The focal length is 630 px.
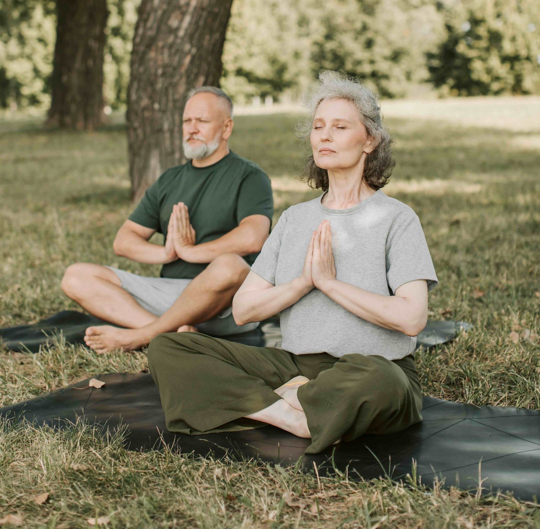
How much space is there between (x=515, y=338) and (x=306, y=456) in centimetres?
187

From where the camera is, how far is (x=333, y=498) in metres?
2.24

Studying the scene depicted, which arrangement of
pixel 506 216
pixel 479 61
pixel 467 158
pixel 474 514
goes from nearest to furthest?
pixel 474 514, pixel 506 216, pixel 467 158, pixel 479 61

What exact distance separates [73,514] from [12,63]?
4279cm

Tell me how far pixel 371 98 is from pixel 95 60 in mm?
16117

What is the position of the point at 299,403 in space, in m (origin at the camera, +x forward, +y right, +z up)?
(2.71, 0.13, -0.60)

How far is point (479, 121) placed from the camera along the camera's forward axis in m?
18.6

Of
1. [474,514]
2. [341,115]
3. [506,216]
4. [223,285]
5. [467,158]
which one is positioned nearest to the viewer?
[474,514]

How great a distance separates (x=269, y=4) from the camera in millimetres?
49312

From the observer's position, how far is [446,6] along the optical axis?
47250 mm

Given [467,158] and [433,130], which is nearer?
[467,158]

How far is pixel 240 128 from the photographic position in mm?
18078

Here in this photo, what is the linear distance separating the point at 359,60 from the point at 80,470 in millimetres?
48193

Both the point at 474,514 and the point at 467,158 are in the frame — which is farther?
the point at 467,158

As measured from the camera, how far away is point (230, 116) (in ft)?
13.9

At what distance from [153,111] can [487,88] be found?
131 feet

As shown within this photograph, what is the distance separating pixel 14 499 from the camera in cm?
223

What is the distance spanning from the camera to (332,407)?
2484 mm

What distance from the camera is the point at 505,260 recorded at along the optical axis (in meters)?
5.57

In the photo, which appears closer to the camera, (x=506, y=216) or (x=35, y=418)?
(x=35, y=418)

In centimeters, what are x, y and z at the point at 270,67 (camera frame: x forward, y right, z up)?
(4819, 8, 1508)

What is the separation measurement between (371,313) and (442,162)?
10.2 metres

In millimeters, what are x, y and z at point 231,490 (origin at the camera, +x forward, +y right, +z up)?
(2283, -140, -819)
